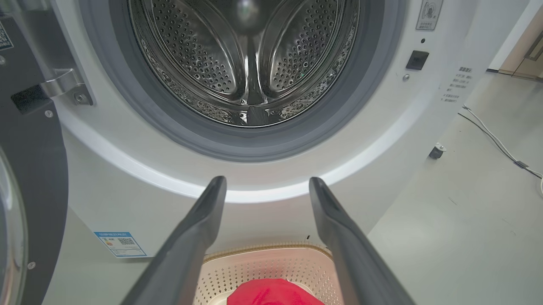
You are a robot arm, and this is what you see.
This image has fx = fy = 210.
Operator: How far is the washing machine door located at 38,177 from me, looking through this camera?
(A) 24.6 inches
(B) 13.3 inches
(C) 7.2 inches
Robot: C
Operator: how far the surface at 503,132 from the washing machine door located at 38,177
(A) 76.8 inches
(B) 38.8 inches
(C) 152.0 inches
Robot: A
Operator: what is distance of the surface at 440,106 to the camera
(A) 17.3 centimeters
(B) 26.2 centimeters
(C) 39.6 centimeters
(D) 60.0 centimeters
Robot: B
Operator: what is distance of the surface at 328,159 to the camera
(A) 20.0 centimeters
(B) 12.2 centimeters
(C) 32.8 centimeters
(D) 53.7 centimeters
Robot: C
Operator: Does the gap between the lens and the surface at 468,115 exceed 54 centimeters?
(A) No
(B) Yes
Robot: B
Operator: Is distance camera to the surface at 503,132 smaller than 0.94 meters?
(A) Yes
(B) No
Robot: B
